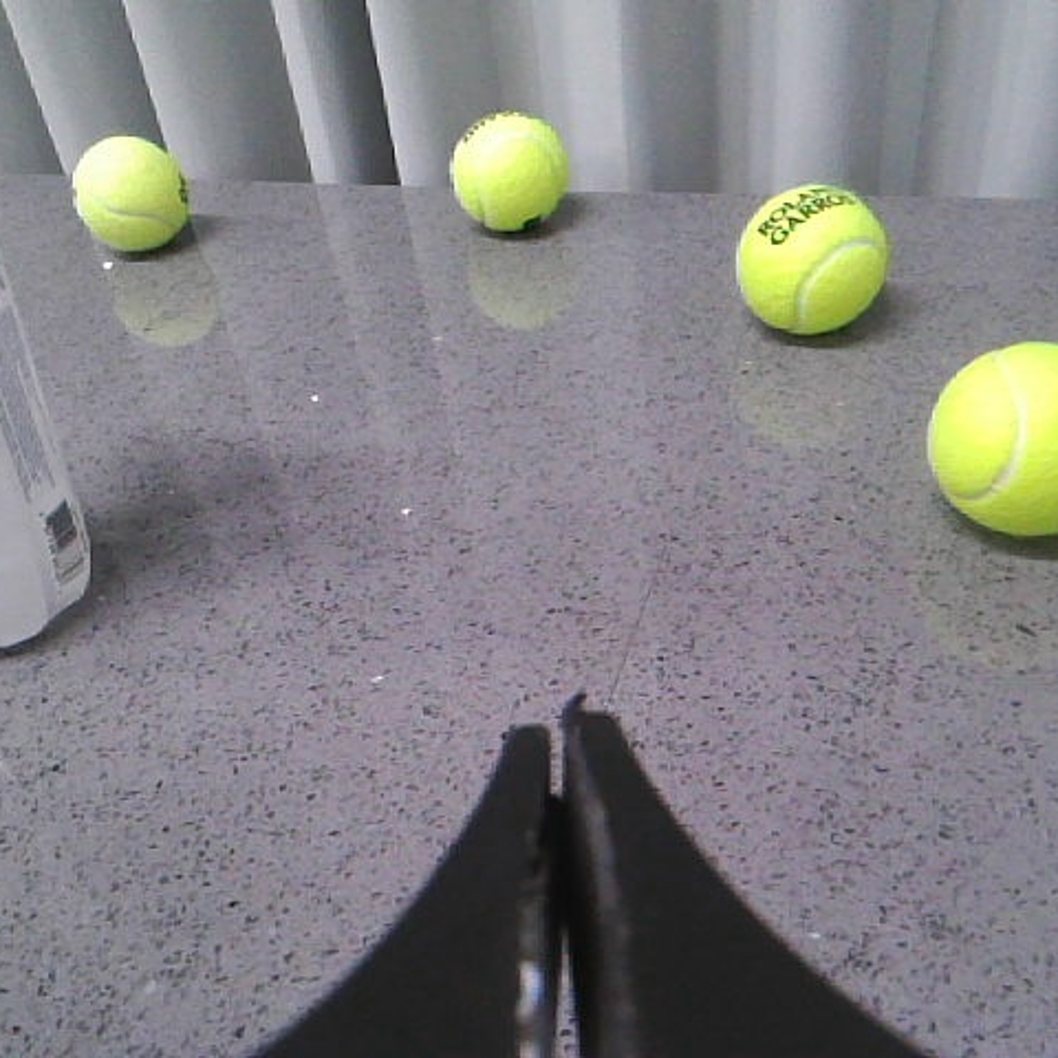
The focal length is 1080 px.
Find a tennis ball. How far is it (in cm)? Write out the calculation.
Location: (1032, 428)
Endpoints: (1034, 342), (1034, 534)
Apparent size = 534 - 342 = 192 px
Real size ≈ 6.4 cm
Depth = focal length * real size / apparent size = 1080 * 6.4 / 192 = 36.0 cm
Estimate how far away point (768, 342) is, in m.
0.51
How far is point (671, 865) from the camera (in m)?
0.08
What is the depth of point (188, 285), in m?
0.63
